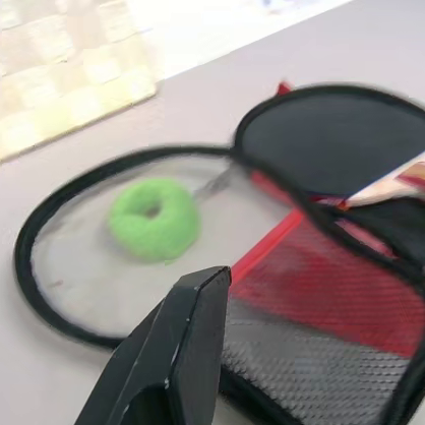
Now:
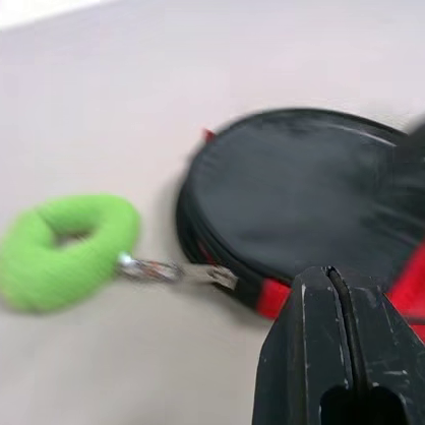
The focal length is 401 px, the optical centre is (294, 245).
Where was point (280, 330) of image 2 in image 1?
on the gripper
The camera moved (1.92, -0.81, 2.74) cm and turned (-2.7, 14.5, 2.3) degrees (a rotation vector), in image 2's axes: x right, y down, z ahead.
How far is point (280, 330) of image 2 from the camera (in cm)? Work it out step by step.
Match in image 1: it moves with the camera, so can't triangulate
Estimated depth ≈ 7.5 cm
